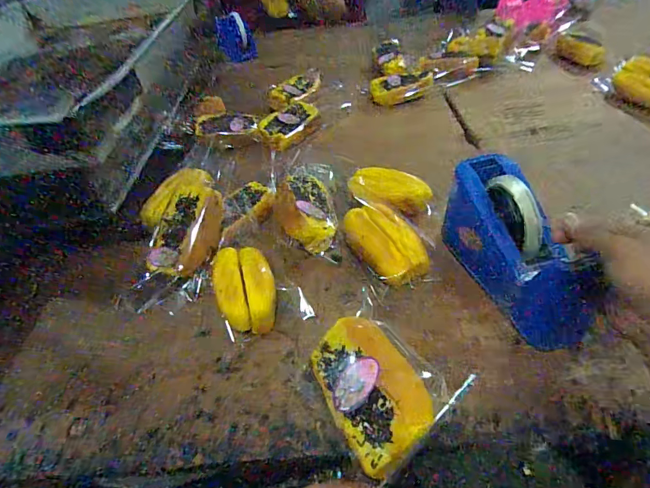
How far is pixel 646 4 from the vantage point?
1240mm

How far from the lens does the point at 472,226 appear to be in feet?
1.49

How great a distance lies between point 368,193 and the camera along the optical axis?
1.773 ft

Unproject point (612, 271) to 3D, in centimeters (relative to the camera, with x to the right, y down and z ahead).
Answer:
(25.7, 2.5, 36.8)

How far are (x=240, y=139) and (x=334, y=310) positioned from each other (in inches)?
16.30

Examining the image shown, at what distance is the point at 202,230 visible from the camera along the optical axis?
51.7 centimetres

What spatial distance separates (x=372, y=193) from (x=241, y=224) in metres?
0.18

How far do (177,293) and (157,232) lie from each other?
0.309ft

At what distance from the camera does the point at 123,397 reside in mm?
345

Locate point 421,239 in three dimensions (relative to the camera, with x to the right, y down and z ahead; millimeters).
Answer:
(114, -5, 484)

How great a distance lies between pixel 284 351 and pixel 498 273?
0.24 meters

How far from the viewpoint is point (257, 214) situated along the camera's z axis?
1.815 feet

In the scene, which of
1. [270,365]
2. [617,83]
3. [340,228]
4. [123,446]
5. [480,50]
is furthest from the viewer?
[480,50]

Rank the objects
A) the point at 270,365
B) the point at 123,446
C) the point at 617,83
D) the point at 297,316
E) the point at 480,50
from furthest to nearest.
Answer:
the point at 480,50, the point at 617,83, the point at 297,316, the point at 270,365, the point at 123,446

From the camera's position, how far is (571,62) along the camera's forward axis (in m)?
0.87

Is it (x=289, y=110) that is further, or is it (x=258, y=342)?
(x=289, y=110)

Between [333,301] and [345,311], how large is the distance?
0.79 inches

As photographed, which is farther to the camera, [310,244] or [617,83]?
[617,83]

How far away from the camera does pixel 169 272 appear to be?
18.93 inches

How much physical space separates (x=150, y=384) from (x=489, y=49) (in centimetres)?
86.0

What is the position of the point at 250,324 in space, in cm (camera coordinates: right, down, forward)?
(-7.9, 8.5, 43.8)

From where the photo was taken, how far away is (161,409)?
0.35 m

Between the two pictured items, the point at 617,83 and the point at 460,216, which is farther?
the point at 617,83
